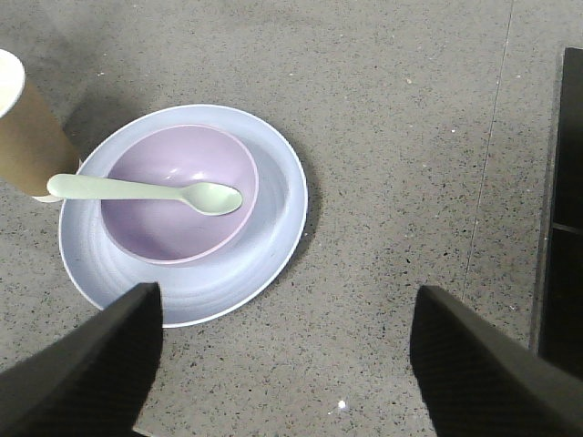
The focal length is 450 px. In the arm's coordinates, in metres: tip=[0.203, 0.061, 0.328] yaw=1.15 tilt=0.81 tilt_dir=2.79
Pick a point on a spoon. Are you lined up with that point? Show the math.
Spoon: at (211, 199)
Going straight down, the gripper lands at: (309, 382)
Gap right in the picture ≈ -0.087 m
Gap up in the picture ≈ 0.153 m
Picture right, in the arm's axes = (cos(yaw), sin(yaw)) = (cos(1.15), sin(1.15)) = (0.408, 0.913)
Picture up, in the arm's axes = (-sin(yaw), cos(yaw)) = (-0.913, 0.408)
Move = gap right · picture right + gap up · picture up = -0.087 · (0.408, 0.913) + 0.153 · (-0.913, 0.408) = (-0.175, -0.017) m
Target = tip + move = (0.203, 0.061) + (-0.175, -0.017) = (0.028, 0.044) m
Length of the move = √((-0.175)² + (-0.017)²) = 0.176 m
Lined up (within 0.02 m)? 0.176 ≥ 0.02, so no
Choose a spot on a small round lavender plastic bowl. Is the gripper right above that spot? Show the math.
Small round lavender plastic bowl: at (162, 232)
Going straight down, the gripper lands at: (309, 382)
Gap right in the picture ≈ -0.130 m
Gap up in the picture ≈ 0.124 m
Picture right, in the arm's axes = (cos(yaw), sin(yaw)) = (cos(1.15), sin(1.15)) = (0.408, 0.913)
Picture up, in the arm's axes = (-sin(yaw), cos(yaw)) = (-0.913, 0.408)
Move = gap right · picture right + gap up · picture up = -0.130 · (0.408, 0.913) + 0.124 · (-0.913, 0.408) = (-0.166, -0.068) m
Target = tip + move = (0.203, 0.061) + (-0.166, -0.068) = (0.037, -0.007) m
Length of the move = √((-0.166)² + (-0.068)²) = 0.179 m
Lined up (within 0.02 m)? 0.179 ≥ 0.02, so no
